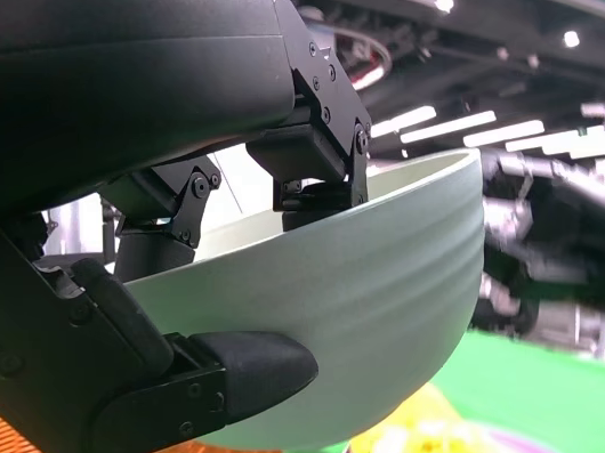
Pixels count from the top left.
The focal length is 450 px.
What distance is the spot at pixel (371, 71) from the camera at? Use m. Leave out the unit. 5.22
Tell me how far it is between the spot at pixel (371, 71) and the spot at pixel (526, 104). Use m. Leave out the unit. 2.01
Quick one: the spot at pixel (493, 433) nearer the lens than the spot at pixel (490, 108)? Yes.
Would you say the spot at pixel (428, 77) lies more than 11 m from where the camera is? No.
